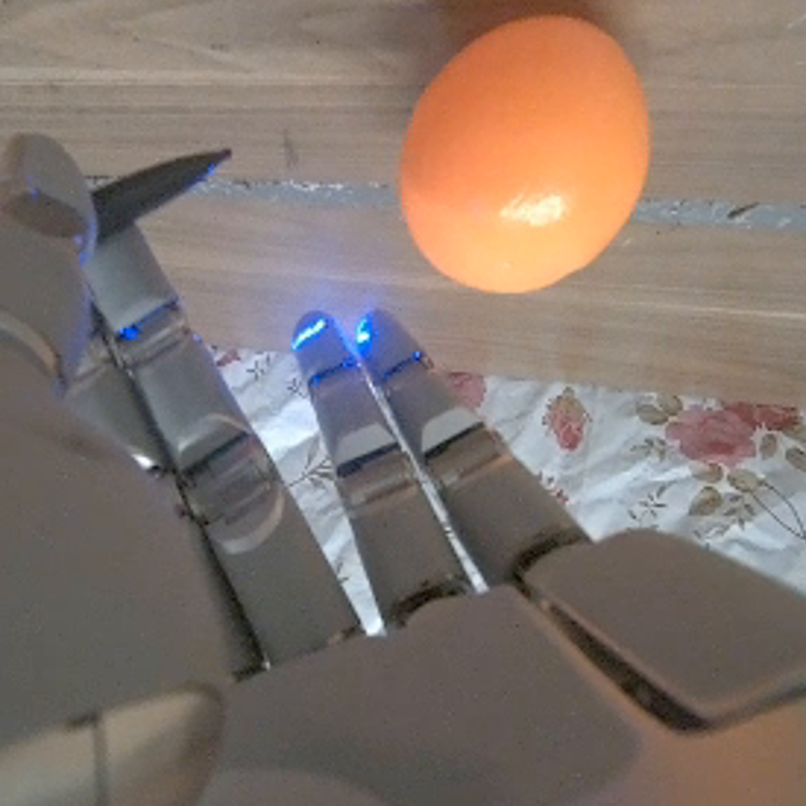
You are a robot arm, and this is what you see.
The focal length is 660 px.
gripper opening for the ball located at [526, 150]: 7 centimetres
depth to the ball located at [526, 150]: 18 centimetres
